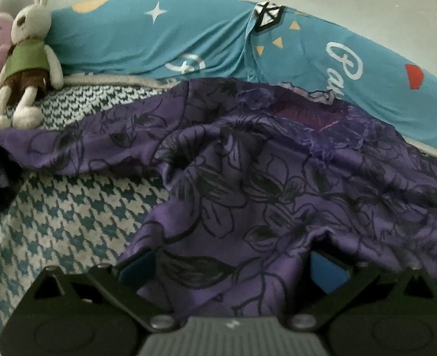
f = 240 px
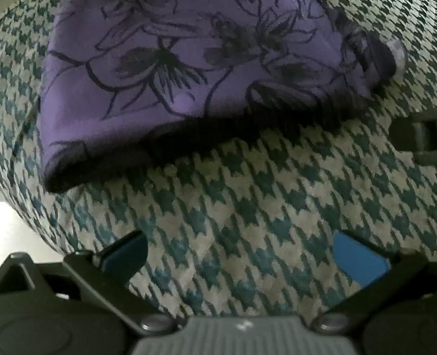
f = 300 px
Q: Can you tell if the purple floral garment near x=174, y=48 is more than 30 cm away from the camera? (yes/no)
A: No.
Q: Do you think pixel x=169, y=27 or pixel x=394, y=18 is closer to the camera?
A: Pixel x=169, y=27.
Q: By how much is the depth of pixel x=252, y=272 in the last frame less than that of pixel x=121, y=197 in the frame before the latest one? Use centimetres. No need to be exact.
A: 6 cm.
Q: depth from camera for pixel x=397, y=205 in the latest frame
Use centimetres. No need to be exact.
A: 18 cm.
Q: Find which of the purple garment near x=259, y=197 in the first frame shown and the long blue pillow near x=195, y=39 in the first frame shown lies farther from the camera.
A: The long blue pillow.
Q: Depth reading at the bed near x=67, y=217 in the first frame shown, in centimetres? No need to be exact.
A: 20 cm.
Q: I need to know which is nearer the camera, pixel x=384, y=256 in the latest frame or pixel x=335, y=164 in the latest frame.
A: Pixel x=384, y=256 in the latest frame.
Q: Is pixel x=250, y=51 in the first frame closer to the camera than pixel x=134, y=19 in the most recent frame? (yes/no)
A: No.
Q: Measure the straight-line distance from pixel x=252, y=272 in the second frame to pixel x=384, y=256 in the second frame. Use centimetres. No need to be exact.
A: 9 cm.
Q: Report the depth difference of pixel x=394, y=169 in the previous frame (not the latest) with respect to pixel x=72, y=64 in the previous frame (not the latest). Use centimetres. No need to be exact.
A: -17 cm.
